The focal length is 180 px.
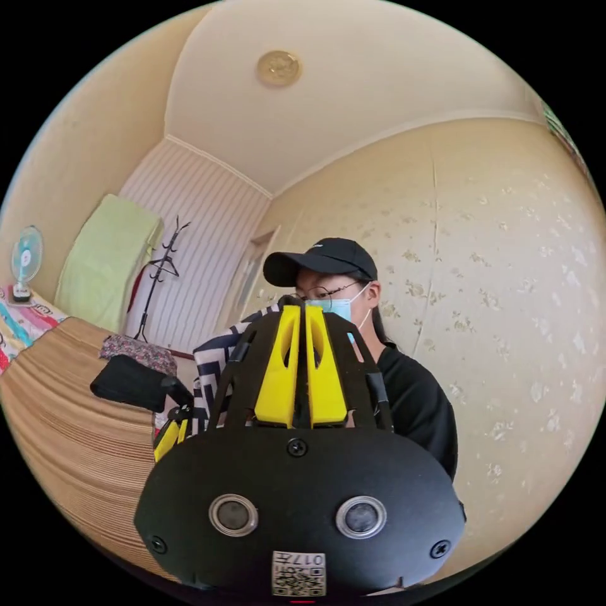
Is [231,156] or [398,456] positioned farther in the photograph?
[231,156]

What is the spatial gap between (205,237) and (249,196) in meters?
1.10

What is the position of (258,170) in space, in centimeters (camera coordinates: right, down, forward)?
(-81.6, -236.8, 243.2)

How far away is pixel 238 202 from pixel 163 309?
2.21 m

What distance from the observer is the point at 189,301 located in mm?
2571

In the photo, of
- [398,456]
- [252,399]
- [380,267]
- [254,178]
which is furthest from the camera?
[254,178]

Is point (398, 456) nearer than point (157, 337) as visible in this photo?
Yes

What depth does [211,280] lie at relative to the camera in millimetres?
2749

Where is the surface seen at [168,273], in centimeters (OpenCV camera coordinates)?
(-212.2, -55.4, 224.4)

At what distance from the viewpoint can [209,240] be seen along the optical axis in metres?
2.57

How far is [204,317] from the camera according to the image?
109.73 inches

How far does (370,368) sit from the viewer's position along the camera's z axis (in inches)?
3.17

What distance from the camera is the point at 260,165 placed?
7.555ft

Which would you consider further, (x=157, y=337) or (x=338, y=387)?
(x=157, y=337)

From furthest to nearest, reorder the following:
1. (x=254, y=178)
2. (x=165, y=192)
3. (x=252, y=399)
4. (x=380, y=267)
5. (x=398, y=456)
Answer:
1. (x=254, y=178)
2. (x=165, y=192)
3. (x=380, y=267)
4. (x=252, y=399)
5. (x=398, y=456)

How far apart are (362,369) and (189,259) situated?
312.9 centimetres

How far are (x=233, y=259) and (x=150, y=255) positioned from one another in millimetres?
1396

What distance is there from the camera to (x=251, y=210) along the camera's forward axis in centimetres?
288.7

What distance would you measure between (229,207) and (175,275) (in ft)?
4.74

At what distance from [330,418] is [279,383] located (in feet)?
0.08

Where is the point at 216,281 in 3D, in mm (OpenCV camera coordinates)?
(-1540, -473, 2806)

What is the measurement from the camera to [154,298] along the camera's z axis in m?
2.19

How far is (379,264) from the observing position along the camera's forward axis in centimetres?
95.0
